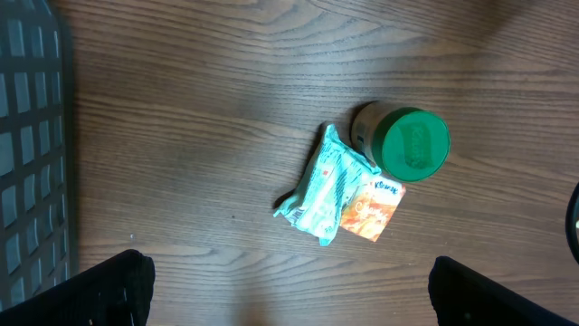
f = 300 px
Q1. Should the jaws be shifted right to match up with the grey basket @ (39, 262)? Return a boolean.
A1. false

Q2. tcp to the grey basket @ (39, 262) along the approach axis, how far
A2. 10.4 centimeters

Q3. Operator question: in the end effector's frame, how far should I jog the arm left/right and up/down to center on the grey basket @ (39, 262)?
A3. 20.1 centimeters to the left, 10.2 centimeters down

